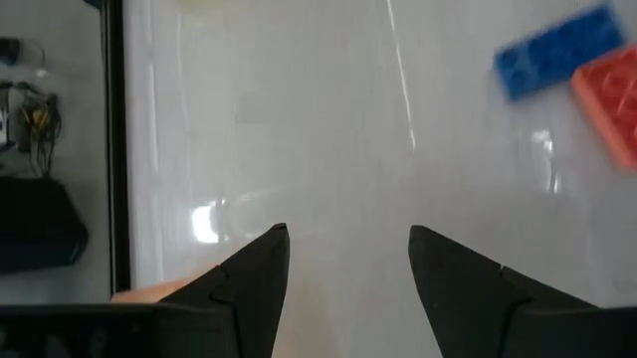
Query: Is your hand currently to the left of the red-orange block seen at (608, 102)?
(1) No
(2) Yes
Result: (2) Yes
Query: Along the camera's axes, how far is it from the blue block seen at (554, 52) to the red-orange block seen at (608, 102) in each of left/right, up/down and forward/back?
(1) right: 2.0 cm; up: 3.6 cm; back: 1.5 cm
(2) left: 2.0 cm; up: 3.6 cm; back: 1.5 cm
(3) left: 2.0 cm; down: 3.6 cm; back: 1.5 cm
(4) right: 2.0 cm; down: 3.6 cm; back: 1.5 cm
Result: (4) right: 2.0 cm; down: 3.6 cm; back: 1.5 cm
